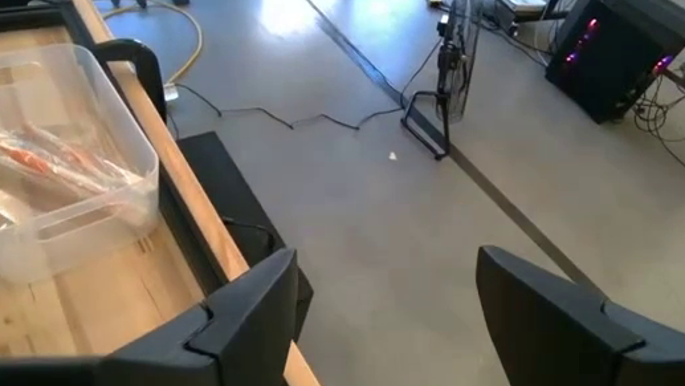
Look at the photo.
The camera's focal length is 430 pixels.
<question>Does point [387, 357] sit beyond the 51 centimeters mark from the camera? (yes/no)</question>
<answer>Yes</answer>
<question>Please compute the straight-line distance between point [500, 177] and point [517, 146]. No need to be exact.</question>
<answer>Approx. 28 centimeters</answer>
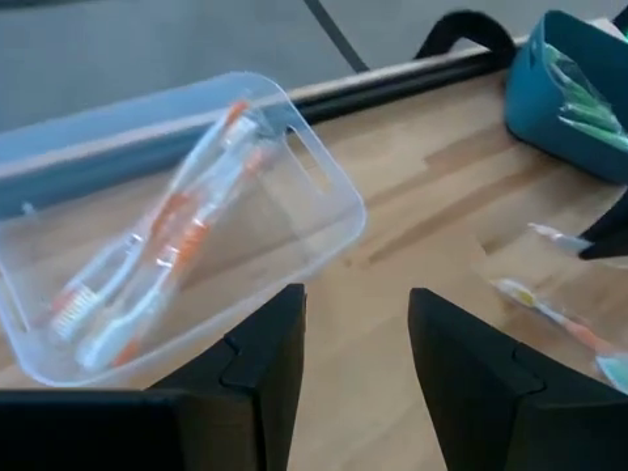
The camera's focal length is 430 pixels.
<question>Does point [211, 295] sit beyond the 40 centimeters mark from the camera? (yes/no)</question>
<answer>No</answer>
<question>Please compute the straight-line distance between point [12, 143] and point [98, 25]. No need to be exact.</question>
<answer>Approx. 154 centimeters</answer>
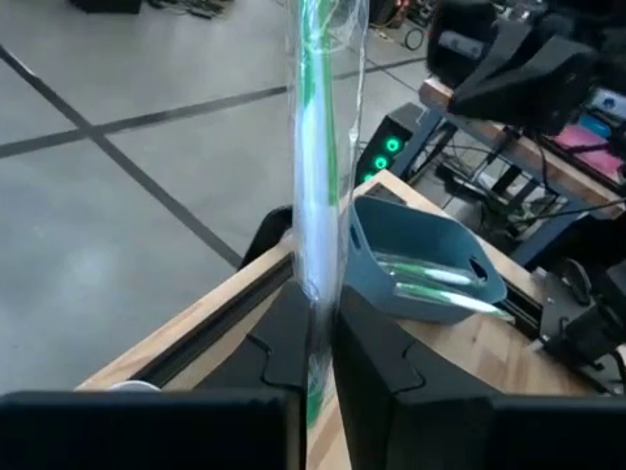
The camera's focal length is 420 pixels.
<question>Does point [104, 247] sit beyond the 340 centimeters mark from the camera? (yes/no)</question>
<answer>No</answer>
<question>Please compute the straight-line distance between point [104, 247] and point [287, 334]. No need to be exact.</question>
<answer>Approx. 158 centimeters</answer>
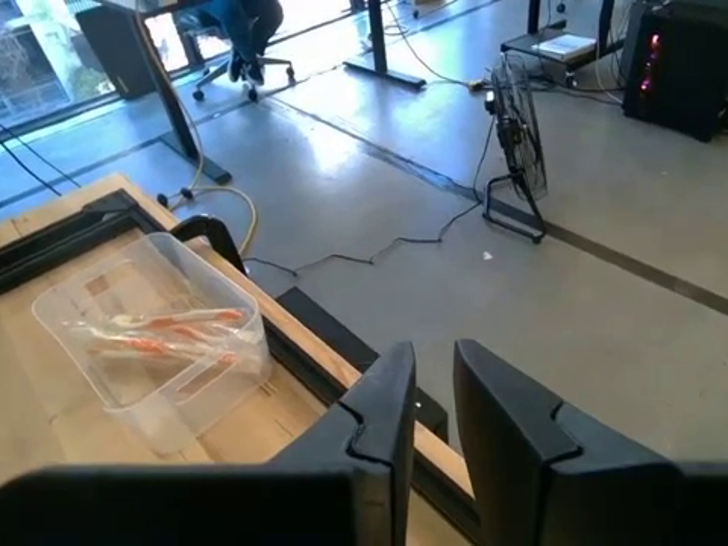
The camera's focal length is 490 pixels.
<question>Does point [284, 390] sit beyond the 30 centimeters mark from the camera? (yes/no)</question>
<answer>Yes</answer>
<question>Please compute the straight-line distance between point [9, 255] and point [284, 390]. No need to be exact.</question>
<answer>Approx. 46 centimeters</answer>
